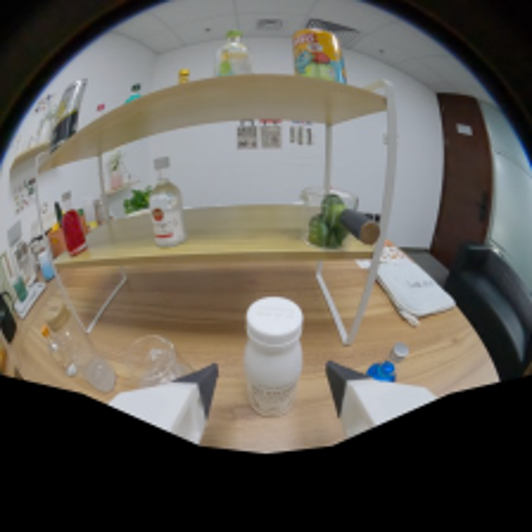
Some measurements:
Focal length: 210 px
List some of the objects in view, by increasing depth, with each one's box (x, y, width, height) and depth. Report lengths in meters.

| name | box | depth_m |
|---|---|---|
| white plastic bottle | [245, 297, 59, 119] | 0.132 |
| blue plastic object | [366, 361, 31, 21] | 0.176 |
| clear glass bottle | [366, 342, 42, 40] | 0.179 |
| clear glass bottle | [150, 157, 38, 90] | 0.186 |
| clear glass cup | [302, 185, 57, 64] | 0.195 |
| clear glass cup | [126, 335, 66, 52] | 0.211 |
| wooden two-tier shelf | [38, 74, 352, 197] | 0.252 |
| green potted plant | [124, 185, 28, 31] | 1.210 |

